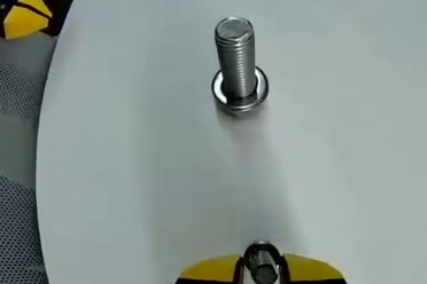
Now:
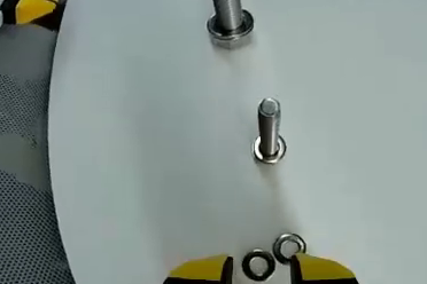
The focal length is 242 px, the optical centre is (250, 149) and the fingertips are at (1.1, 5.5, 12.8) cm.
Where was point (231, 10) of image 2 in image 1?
[242, 79]
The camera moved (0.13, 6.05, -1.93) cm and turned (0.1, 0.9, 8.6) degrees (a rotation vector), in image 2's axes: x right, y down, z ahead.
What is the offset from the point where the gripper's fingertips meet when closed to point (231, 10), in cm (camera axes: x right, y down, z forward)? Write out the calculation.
Match in image 1: (242, 79)
Lens distortion: too large to triangulate
Depth by eye ≈ 15.1 cm
Right of the camera ≈ -1.4 cm
Down from the camera ≈ -9.8 cm
From the fingertips = (right, down, depth) − fingertips = (-1.4, -9.8, 15.1) − (1.1, 5.5, 12.8) = (-2.5, -15.3, 2.3) cm
Between the fingers? no
